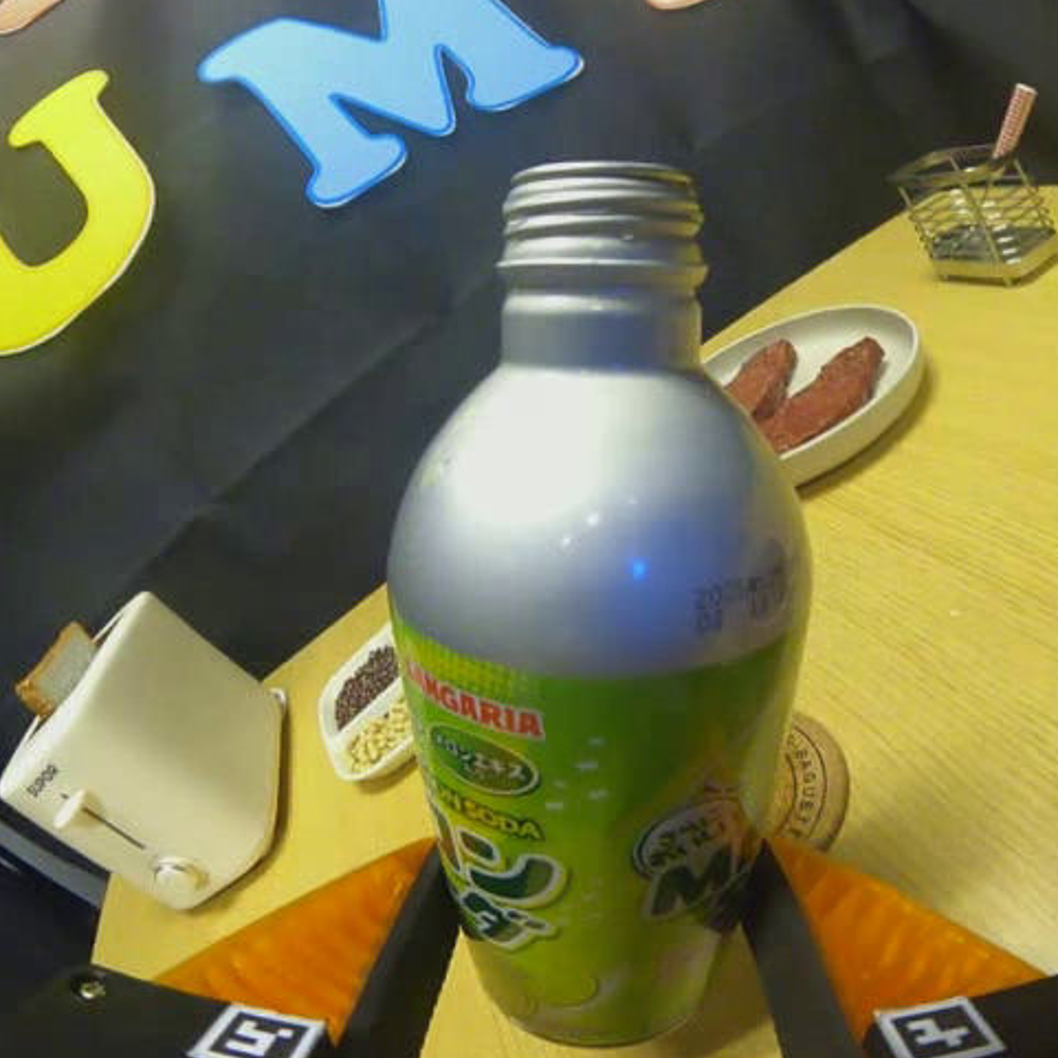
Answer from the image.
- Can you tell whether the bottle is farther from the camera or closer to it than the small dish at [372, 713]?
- closer
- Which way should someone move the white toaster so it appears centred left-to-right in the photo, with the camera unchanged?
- right
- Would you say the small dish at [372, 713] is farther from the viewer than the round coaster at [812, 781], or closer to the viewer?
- farther
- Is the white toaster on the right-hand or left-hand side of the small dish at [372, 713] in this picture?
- left
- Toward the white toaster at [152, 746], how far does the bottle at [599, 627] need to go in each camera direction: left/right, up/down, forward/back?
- 24.7 centimeters to the left, 10.5 centimeters down, 24.5 centimeters forward
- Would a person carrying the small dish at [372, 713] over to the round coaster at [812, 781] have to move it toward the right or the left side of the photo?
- right
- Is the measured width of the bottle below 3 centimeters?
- no
